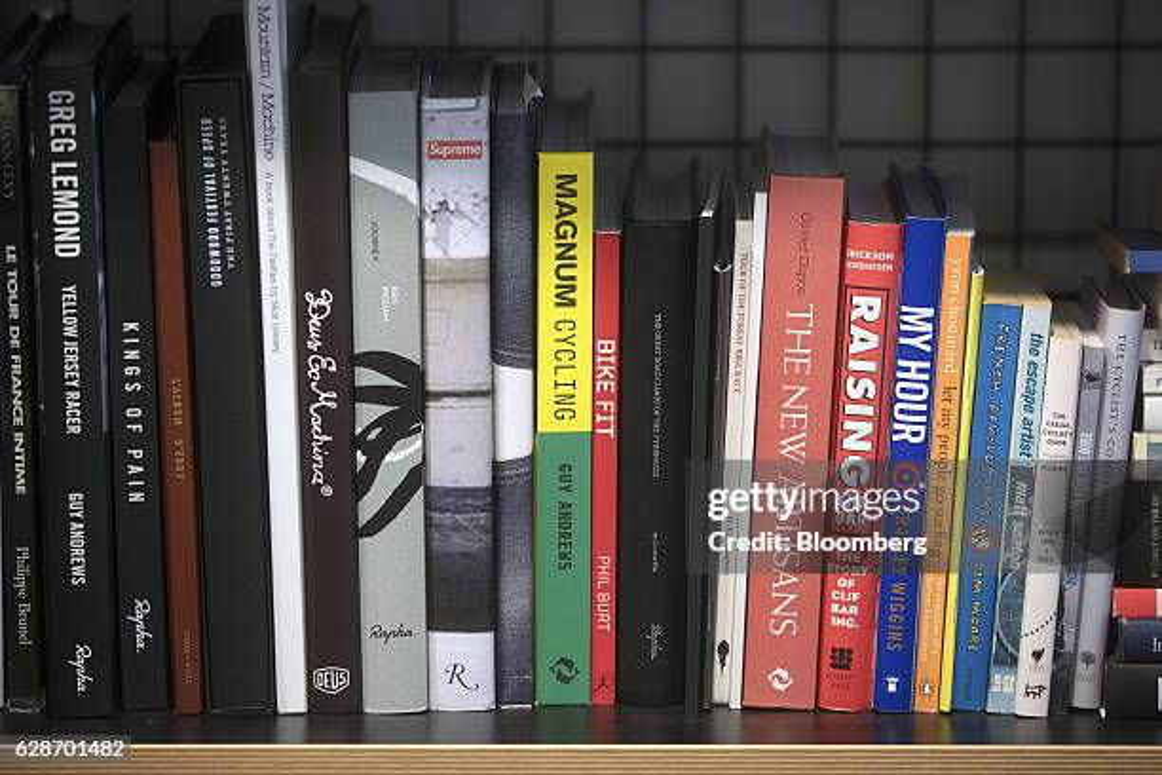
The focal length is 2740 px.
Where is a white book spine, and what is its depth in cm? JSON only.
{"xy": [749, 443], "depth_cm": 121.3}
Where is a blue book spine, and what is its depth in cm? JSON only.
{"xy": [908, 456], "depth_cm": 121.1}
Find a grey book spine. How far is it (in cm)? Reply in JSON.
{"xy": [388, 394], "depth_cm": 120.1}
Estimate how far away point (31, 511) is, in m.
1.210
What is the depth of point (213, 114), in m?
1.171
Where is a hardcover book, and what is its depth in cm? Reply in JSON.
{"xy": [74, 361], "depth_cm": 119.4}
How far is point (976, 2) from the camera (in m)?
1.373
